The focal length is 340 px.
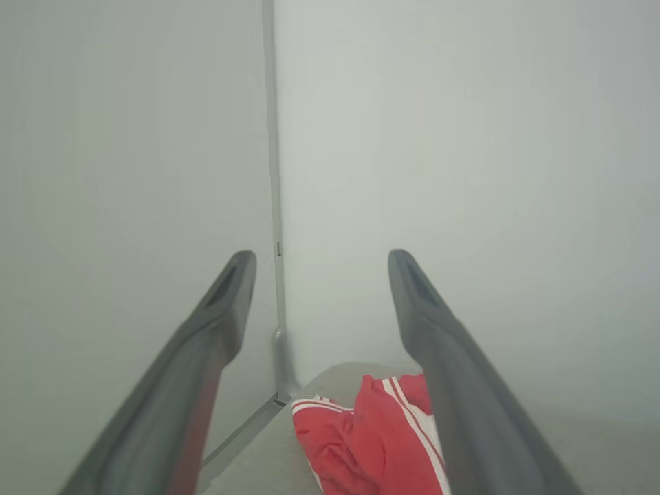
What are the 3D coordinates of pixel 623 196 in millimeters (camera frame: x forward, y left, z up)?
(482, -439, 75)

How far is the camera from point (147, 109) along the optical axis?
0.487 metres

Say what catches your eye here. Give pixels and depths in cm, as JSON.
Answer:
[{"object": "grey corner post", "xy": [272, 207], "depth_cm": 77.0}, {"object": "garment", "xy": [369, 439], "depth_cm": 26.8}]

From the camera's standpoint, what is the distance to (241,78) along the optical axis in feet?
2.086

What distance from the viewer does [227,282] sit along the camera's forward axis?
0.091 m

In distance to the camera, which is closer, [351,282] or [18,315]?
[18,315]

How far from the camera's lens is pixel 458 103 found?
1.838 feet

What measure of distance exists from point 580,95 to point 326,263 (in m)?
0.546

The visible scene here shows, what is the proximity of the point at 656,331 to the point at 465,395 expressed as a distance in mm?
658

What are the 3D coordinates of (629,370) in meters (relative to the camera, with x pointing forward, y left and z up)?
(0.526, -0.485, -0.200)

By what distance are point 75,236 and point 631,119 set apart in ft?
2.572

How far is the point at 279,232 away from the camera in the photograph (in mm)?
803

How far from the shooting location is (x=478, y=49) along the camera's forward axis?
52.7 centimetres

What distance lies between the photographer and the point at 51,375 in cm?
43.1

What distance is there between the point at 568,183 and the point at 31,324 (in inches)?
30.41

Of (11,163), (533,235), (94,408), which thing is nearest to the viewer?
(11,163)

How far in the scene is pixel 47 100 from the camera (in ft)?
1.244

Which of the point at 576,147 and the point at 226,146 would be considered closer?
the point at 576,147
